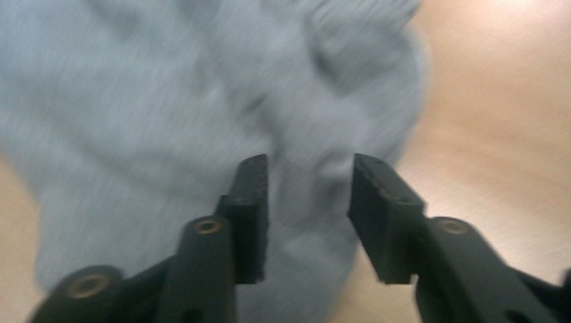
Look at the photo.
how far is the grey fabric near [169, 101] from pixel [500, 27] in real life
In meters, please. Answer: 0.190 m.
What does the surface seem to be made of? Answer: Light brown wood or wood-look material
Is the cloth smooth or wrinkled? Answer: Wrinkled
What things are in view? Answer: A rumpled grey cloth on a light brown surface, with black gripper fingers in front.
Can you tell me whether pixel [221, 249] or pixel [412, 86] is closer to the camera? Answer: Pixel [221, 249].
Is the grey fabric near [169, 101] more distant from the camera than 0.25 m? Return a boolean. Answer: False
